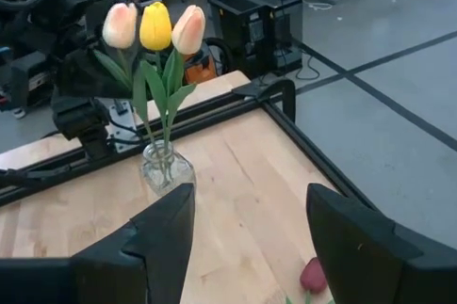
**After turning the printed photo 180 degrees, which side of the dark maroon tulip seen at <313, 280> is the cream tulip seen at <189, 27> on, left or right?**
right

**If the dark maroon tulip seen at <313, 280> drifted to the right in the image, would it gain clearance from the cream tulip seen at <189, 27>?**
yes

